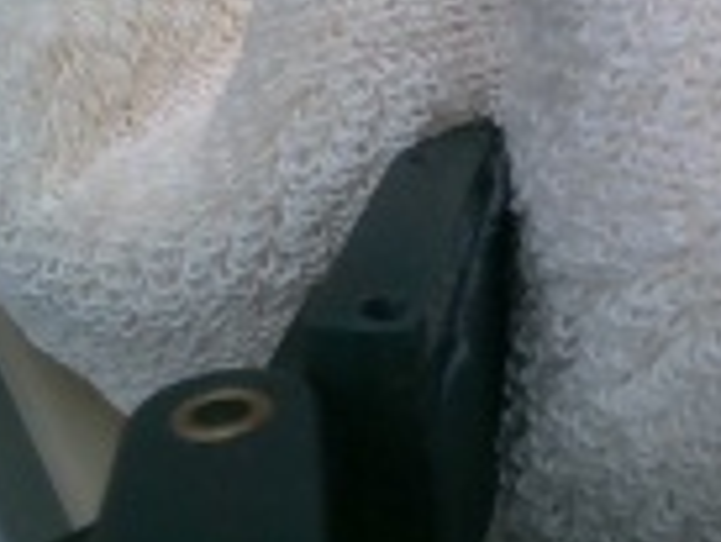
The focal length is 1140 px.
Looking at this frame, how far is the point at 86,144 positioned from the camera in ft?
0.365

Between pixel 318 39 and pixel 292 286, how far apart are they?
0.020 metres

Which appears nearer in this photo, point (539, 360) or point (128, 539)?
point (128, 539)

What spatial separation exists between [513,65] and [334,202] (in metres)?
0.018

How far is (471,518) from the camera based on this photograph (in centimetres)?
7.8

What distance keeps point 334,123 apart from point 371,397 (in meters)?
0.028

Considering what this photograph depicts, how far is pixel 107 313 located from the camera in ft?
0.330

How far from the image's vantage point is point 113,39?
101mm

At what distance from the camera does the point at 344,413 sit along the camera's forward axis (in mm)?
71

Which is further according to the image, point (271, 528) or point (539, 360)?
point (539, 360)

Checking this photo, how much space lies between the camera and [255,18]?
94mm

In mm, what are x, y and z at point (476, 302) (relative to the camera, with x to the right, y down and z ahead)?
(8, 2, 77)

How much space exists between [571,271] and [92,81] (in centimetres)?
4.7

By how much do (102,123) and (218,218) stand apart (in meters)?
0.020

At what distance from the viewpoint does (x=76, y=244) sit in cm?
10.1

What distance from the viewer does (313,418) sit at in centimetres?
6.7

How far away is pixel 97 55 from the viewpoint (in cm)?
10.2

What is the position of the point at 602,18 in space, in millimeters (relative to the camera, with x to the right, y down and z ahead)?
(16, -17, 76)

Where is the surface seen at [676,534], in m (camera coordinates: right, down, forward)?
(0.021, 0.018, 0.076)
